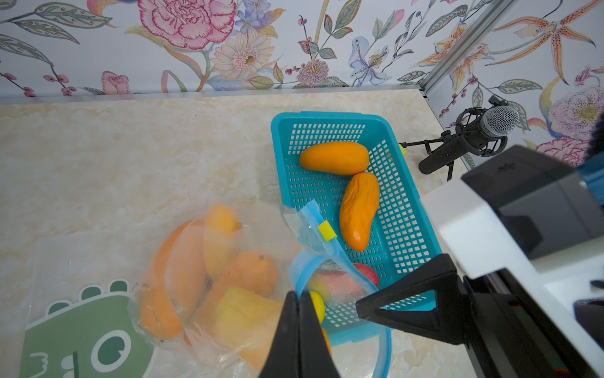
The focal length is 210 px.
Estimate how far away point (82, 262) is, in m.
0.32
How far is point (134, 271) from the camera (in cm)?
32.7
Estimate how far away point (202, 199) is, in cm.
39.6
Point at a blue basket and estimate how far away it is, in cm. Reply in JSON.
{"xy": [403, 244], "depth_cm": 41.7}
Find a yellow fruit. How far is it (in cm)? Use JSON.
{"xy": [338, 158], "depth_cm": 42.7}
